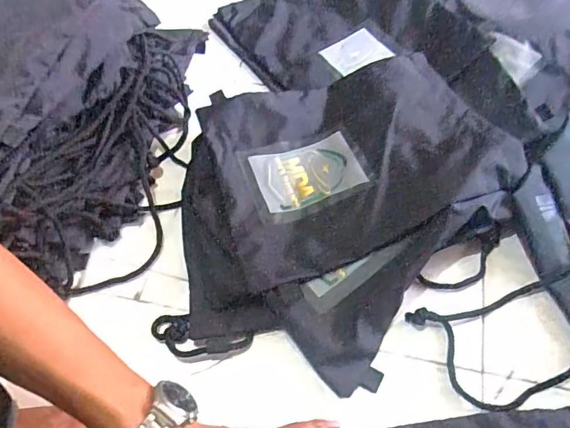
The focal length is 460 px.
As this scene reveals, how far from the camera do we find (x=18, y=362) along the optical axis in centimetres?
31.7

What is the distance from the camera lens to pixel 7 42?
2.002 ft

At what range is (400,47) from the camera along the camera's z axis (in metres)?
0.694

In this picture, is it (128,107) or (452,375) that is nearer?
(452,375)

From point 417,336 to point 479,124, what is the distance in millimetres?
293

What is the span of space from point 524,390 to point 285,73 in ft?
1.866

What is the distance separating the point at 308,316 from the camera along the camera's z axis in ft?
1.677

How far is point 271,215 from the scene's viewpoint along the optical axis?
572 mm

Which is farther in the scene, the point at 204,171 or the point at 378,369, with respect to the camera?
the point at 204,171

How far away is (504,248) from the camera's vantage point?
54.2 cm

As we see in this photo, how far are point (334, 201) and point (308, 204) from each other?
3.2cm

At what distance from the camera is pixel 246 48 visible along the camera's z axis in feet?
2.520

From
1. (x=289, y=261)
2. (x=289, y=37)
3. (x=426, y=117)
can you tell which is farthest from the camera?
(x=289, y=37)

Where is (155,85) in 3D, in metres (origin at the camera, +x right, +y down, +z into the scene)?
(-0.186, -0.185, 0.665)

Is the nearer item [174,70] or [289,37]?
[174,70]

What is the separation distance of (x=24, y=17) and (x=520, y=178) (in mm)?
666

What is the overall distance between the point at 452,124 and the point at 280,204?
0.247 metres

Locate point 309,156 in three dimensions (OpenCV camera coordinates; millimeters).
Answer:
(32, -76, 614)

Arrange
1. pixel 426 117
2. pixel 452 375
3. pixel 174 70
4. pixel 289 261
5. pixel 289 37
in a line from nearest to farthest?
1. pixel 452 375
2. pixel 289 261
3. pixel 426 117
4. pixel 174 70
5. pixel 289 37

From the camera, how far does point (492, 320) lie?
1.669 ft

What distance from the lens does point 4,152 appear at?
0.507 metres

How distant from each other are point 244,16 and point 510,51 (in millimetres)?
425

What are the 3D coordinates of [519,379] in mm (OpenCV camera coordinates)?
(239, 168, 472)
